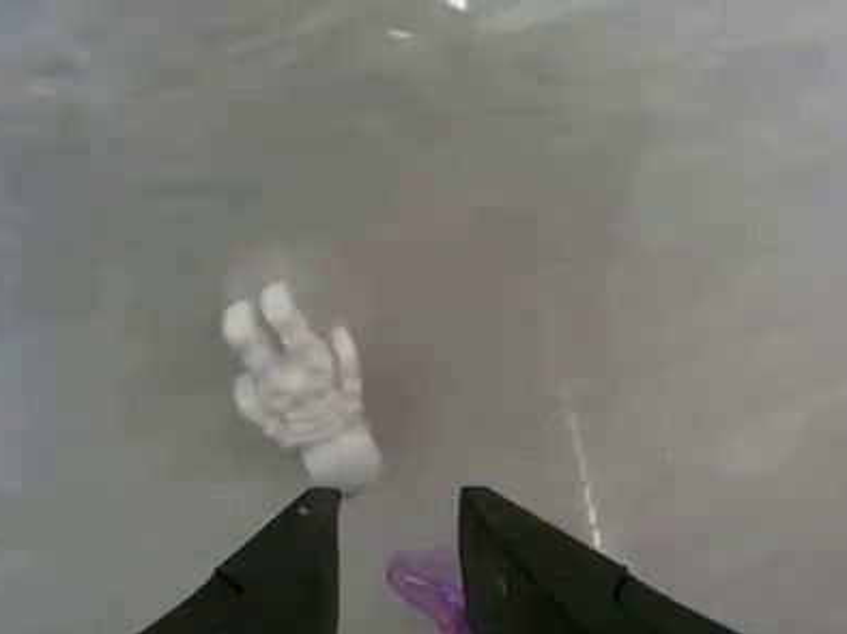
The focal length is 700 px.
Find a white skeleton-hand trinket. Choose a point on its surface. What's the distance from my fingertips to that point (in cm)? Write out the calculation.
Where the fingertips would meet: at (401, 516), depth ~ 11.0 cm
White skeleton-hand trinket: at (297, 394), depth ~ 10.1 cm
Ahead = object depth - fingertip depth = 10.1 - 11.0 = -0.9 cm
Right of the fingertips ~ -1.6 cm
Down from the fingertips ~ -1.9 cm
Total distance = sqrt(ahead**2 + right**2 + down**2) = sqrt((-0.9)**2 + (-1.6)**2 + (-1.9)**2) = 2.6 cm
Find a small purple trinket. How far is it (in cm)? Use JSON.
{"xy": [435, 607], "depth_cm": 14.3}
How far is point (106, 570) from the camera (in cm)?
12.9
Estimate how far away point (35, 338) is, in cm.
10.4
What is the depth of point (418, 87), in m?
0.090
